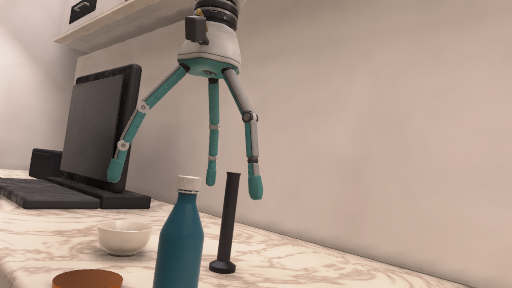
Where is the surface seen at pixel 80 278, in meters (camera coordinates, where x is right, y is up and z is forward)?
(-0.261, -0.200, 0.525)

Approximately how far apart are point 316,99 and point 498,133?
0.492 meters

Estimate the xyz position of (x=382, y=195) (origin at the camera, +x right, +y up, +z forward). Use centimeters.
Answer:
(33.0, -13.5, 92.1)

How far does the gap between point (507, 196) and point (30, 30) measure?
293.5 cm

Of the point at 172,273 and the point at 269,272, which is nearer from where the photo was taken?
the point at 172,273

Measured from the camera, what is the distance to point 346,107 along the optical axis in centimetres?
102.8

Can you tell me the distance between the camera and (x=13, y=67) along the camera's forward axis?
96.77 inches

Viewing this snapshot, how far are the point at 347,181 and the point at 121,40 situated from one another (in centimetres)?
193.8

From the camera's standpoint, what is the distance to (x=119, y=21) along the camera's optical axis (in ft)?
6.577

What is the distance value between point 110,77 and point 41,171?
2.952 feet

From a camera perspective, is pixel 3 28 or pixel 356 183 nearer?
pixel 356 183

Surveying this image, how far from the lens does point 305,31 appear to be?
1171mm

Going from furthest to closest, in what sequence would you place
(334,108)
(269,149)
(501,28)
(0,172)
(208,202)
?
(0,172) > (208,202) > (269,149) > (334,108) > (501,28)

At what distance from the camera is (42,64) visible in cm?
258.6

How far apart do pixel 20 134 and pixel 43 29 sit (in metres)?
0.784

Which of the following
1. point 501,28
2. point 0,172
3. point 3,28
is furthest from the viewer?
point 3,28

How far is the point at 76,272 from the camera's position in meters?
0.548

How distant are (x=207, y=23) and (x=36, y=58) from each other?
2654 mm

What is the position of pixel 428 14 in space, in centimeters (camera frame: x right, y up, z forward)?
(44.1, 33.1, 90.2)

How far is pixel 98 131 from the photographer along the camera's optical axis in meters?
1.390

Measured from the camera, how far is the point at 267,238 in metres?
1.044

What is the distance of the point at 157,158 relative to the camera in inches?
66.63

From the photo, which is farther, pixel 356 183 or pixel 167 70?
pixel 167 70
